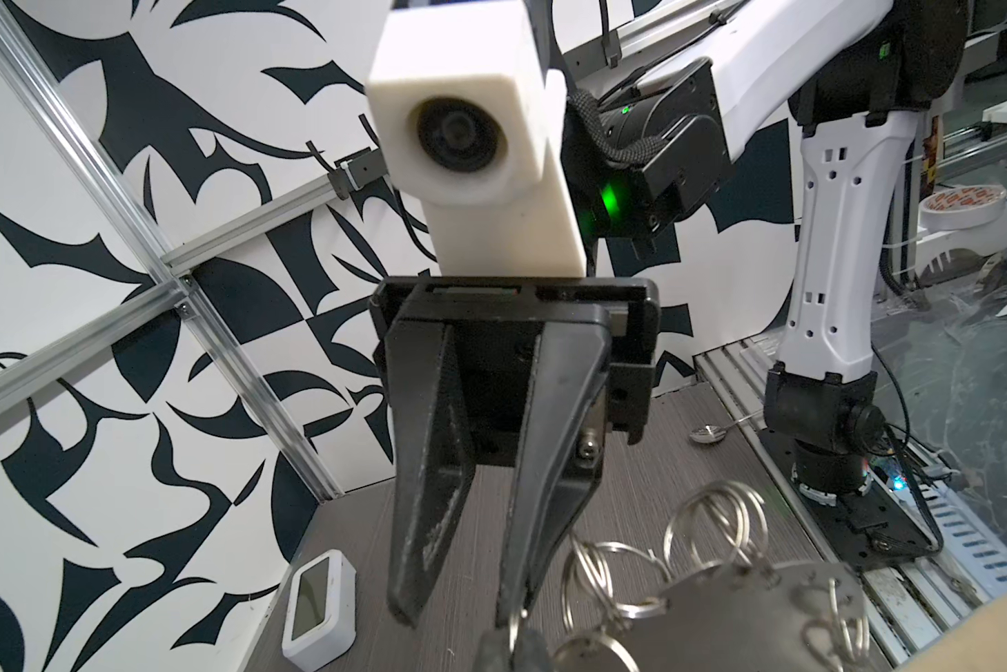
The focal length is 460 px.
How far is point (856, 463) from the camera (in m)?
0.447
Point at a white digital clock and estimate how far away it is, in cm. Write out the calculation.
Pixel: (321, 597)
Endpoints: (286, 610), (355, 610)
Apparent span = 355 - 286 = 69 px
Real span ≈ 9.1 cm
Depth = focal length · real span / apparent span = 460 · 9.1 / 69 = 60.7 cm
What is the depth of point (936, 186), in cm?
91.6
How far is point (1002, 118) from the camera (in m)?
0.955
